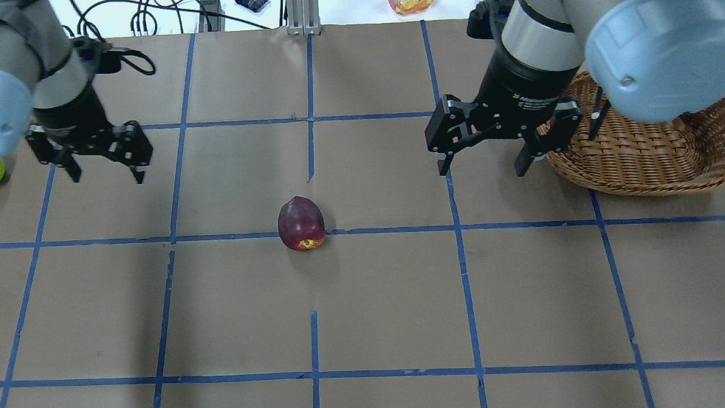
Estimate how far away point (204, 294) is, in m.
0.850
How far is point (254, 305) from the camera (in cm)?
83.5
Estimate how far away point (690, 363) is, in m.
0.765
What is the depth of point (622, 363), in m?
0.770
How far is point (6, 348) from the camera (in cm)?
83.0
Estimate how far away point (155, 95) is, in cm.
103.3
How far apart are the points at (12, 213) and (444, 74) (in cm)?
85.3
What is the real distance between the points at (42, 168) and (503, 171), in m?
0.849
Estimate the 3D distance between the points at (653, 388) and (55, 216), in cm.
100.6
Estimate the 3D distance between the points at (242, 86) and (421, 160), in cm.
38.4
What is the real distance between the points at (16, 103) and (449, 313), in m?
0.651
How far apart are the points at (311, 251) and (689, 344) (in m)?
0.589
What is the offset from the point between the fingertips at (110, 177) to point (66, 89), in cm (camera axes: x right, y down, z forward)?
1.8, -7.1, -17.4
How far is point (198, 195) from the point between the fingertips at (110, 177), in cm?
22.3
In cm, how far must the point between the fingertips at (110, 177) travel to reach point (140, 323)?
24.8
